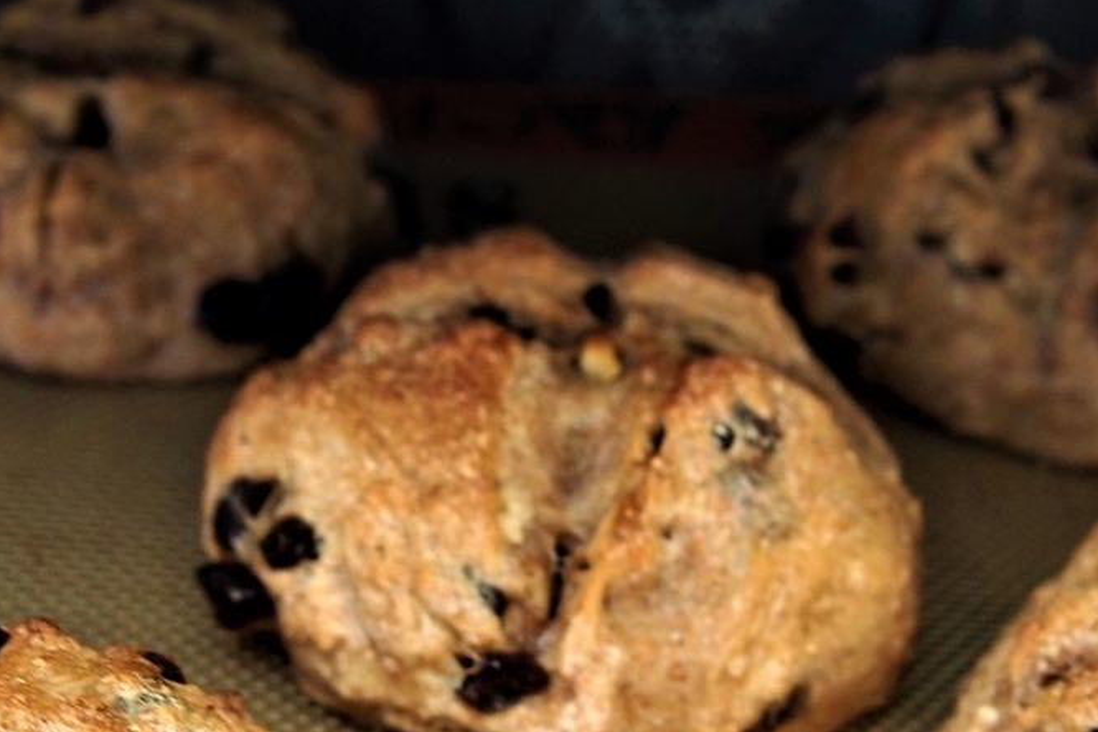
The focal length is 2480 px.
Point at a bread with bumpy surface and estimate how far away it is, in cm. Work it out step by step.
Position in the image: (566, 515)
Opposite edges: (210, 450), (915, 581)
Size in the image = sqrt((915 - 210)**2 + (581 - 450)**2) = 717 px
Actual size ~ 10.0 cm
Depth = focal length * actual size / size in the image = 2480 * 10.0 / 717 = 34.6 cm
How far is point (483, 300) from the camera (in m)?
0.367
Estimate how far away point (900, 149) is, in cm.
41.9
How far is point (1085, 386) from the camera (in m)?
0.406
